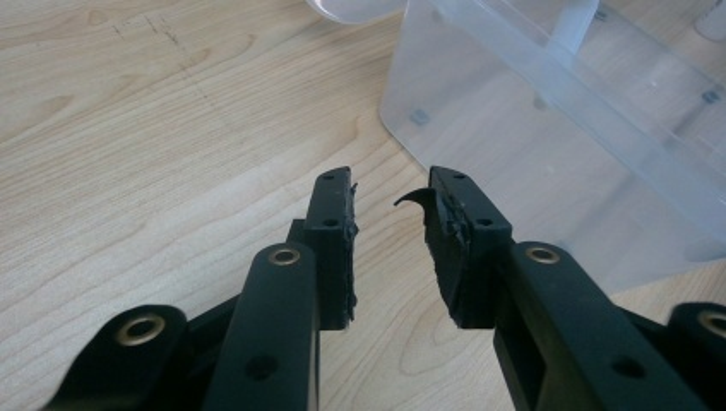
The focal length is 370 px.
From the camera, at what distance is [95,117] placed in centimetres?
20.4

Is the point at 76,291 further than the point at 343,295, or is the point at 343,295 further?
the point at 76,291

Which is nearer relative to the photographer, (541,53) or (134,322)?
(134,322)

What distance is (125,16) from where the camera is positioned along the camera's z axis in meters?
0.244

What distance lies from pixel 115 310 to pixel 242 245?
0.059 meters

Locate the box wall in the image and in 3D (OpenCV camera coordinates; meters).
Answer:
[548, 129], at (0.075, -0.031, 0.150)

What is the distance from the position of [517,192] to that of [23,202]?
0.237 meters

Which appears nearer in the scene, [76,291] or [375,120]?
[76,291]

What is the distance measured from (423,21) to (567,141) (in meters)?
0.085

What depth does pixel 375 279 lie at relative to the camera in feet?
0.617

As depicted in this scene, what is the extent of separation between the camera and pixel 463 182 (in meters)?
0.102

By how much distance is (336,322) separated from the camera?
8.7 cm

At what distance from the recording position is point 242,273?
178 millimetres

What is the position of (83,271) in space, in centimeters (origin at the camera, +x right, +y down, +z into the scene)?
(-12.5, 2.9, 16.5)

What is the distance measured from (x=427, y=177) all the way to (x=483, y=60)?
3.21 inches

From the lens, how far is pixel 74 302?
0.159 m

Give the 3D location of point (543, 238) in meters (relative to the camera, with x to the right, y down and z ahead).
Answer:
(0.090, 0.016, 0.184)

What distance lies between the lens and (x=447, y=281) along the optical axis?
9.2cm
